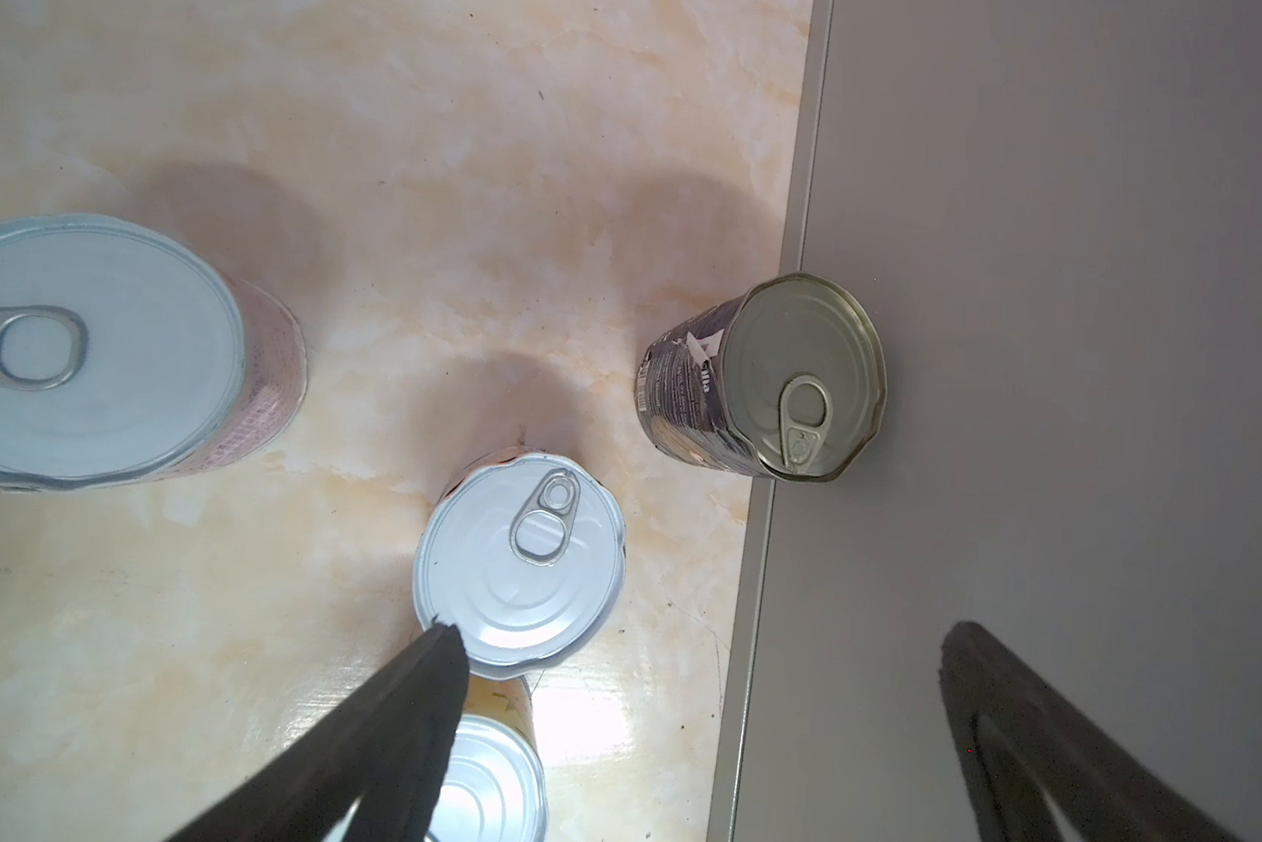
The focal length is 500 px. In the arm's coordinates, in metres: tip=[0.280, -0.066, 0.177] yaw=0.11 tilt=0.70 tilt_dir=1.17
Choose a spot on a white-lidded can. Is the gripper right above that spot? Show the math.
White-lidded can: pixel (523, 543)
Where the gripper would land: (585, 549)
Error right in the image ≈ -0.023 m
Error up in the image ≈ 0.004 m
Image right, in the arm's axes = (cos(yaw), sin(yaw)) = (cos(0.11), sin(0.11)) = (0.994, 0.110)
Image up, in the arm's axes = (-sin(yaw), cos(yaw)) = (-0.110, 0.994)
Move = error right × image right + error up × image up = -0.023 × (0.994, 0.110) + 0.004 × (-0.110, 0.994) = (-0.023, 0.001) m
Goal = tip + move = (0.280, -0.066) + (-0.023, 0.001) = (0.257, -0.065) m
Length of the move = √((-0.023)² + 0.001²) = 0.023 m
Lined up (within 0.02 m)? 0.023 ≥ 0.02, so no
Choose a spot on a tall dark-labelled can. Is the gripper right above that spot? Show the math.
Tall dark-labelled can: pixel (762, 380)
Where the gripper would land: (585, 549)
Error right in the image ≈ 0.054 m
Error up in the image ≈ 0.058 m
Image right, in the arm's axes = (cos(yaw), sin(yaw)) = (cos(0.11), sin(0.11)) = (0.994, 0.110)
Image up, in the arm's axes = (-sin(yaw), cos(yaw)) = (-0.110, 0.994)
Move = error right × image right + error up × image up = 0.054 × (0.994, 0.110) + 0.058 × (-0.110, 0.994) = (0.047, 0.064) m
Goal = tip + move = (0.280, -0.066) + (0.047, 0.064) = (0.327, -0.002) m
Length of the move = √(0.047² + 0.064²) = 0.079 m
Lined up (within 0.02 m)? 0.079 ≥ 0.02, so no
